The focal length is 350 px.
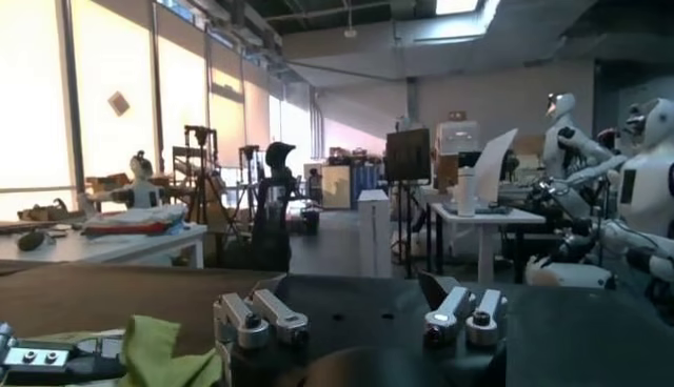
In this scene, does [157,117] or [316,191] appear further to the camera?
[316,191]

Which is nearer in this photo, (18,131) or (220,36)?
(18,131)

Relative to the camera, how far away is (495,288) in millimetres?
593

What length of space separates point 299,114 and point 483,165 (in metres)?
6.291

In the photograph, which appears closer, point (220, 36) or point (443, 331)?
point (443, 331)

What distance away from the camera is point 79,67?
399.4 centimetres

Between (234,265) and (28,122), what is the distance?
3.162m

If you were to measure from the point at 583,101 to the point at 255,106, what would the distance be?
23.432ft

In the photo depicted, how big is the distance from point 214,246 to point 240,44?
6.074m

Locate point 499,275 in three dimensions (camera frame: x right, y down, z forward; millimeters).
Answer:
(1498, 702, 3221)

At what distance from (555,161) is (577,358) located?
2584mm

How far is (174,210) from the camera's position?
1283 mm

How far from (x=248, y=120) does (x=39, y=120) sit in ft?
13.034

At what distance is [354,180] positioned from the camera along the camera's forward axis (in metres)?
8.516

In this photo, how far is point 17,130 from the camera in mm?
3440

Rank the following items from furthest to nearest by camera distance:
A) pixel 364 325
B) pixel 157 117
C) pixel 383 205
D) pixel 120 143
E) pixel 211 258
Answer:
pixel 157 117
pixel 120 143
pixel 211 258
pixel 383 205
pixel 364 325

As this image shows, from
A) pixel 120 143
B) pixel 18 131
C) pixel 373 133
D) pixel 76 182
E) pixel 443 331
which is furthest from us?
pixel 373 133

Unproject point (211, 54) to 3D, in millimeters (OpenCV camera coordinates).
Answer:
(-2289, -2608, 6192)

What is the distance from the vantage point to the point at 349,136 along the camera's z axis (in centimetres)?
838.0

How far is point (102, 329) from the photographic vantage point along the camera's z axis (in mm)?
473

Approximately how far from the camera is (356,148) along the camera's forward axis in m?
8.384

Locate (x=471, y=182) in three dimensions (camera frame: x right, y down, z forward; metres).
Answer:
(0.522, -0.068, 1.367)

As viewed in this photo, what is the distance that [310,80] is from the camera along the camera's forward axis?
8355 mm
